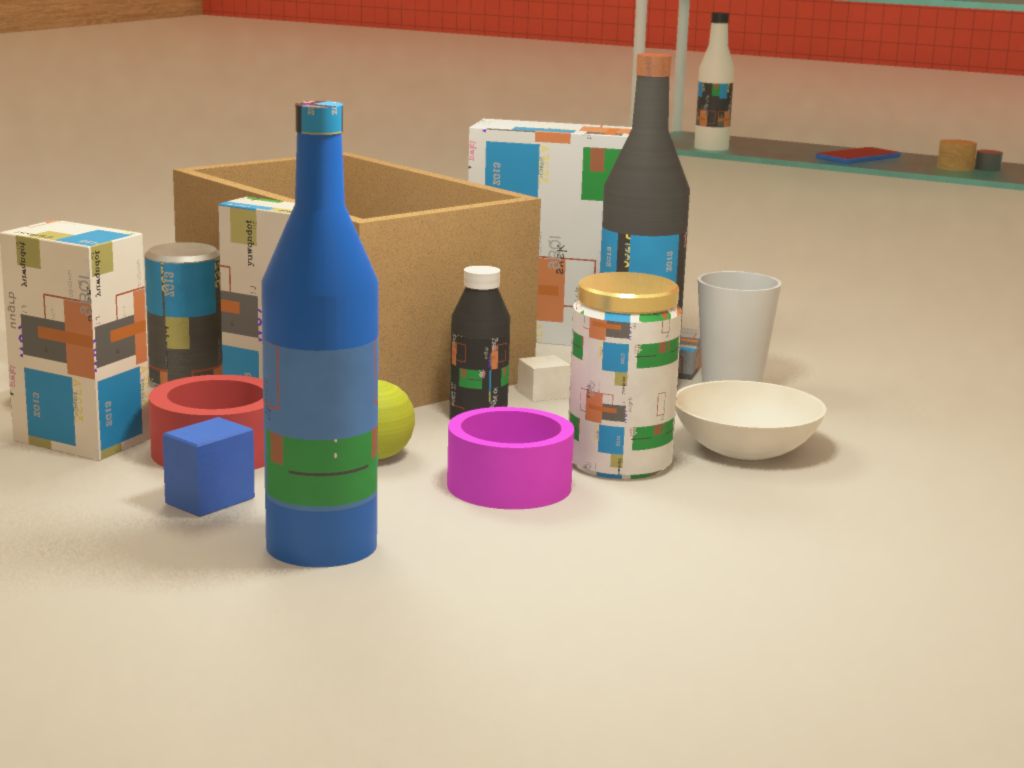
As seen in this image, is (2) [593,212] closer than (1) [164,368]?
No

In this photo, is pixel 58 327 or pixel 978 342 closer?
pixel 58 327

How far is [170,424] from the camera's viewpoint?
1.214m

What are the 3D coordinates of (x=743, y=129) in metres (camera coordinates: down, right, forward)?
(-0.493, 0.449, 3.090)

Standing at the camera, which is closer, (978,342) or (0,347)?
(0,347)

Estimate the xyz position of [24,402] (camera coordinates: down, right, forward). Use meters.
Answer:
(0.015, -0.385, 1.260)

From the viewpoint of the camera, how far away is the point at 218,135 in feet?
9.254

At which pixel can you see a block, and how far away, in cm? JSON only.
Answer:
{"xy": [543, 378], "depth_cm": 141.2}

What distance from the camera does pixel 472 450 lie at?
1165mm

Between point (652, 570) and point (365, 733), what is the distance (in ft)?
0.932

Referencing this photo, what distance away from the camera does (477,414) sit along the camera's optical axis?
4.021 feet

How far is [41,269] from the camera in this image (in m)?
1.216

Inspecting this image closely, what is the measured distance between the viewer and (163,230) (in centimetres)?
205.2

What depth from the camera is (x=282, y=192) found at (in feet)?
5.207

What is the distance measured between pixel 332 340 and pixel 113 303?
28.5 centimetres

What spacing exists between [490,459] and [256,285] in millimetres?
287

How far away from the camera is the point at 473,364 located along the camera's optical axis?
52.22 inches

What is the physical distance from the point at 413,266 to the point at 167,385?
23.0 cm

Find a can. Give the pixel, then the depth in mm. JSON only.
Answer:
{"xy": [183, 311], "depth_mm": 1388}
